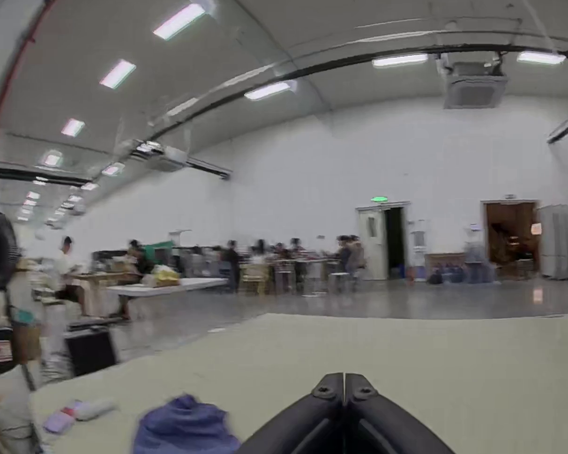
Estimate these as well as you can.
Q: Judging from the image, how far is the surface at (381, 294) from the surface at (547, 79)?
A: 729 cm
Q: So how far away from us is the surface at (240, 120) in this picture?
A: 849 cm
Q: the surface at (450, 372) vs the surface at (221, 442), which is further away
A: the surface at (450, 372)
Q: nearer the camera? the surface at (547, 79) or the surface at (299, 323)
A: the surface at (299, 323)
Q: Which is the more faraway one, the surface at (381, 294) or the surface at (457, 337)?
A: the surface at (381, 294)
